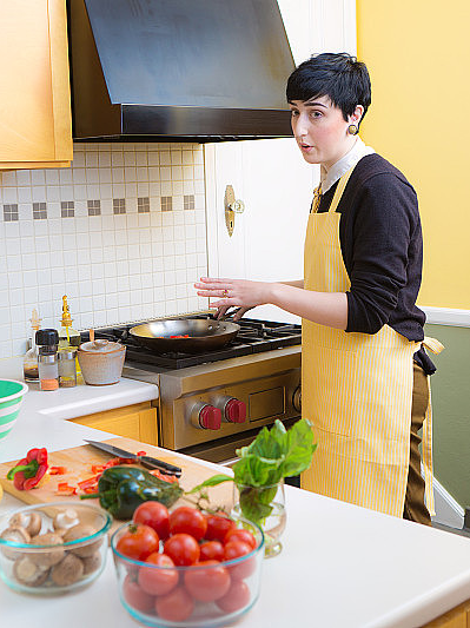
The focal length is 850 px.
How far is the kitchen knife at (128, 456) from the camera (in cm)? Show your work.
Edge pixels: (86, 441), (181, 473)
Real size across the view ≈ 19.9 cm
Apparent size = √((181 − 86)² + (473 − 441)²) = 100 px
Distance from the camera = focal length × real size / apparent size = 850 × 19.9 / 100 = 169.2 cm
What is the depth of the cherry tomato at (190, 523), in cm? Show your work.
Edge pixels: (168, 523), (207, 523)
Real size across the view ≈ 5.2 cm
Apparent size = 207 − 168 = 39 px
Distance from the camera = focal length × real size / apparent size = 850 × 5.2 / 39 = 113.3 cm
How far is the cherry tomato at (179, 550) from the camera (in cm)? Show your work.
Edge pixels: (163, 549), (200, 549)
Real size across the view ≈ 4.6 cm
Apparent size = 200 − 163 = 37 px
Distance from the camera = focal length × real size / apparent size = 850 × 4.6 / 37 = 105.7 cm
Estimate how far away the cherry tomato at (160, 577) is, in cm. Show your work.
Edge pixels: (158, 552), (158, 596)
Real size across the view ≈ 5.5 cm
Apparent size = 596 − 552 = 44 px
Distance from the camera = focal length × real size / apparent size = 850 × 5.5 / 44 = 106.2 cm
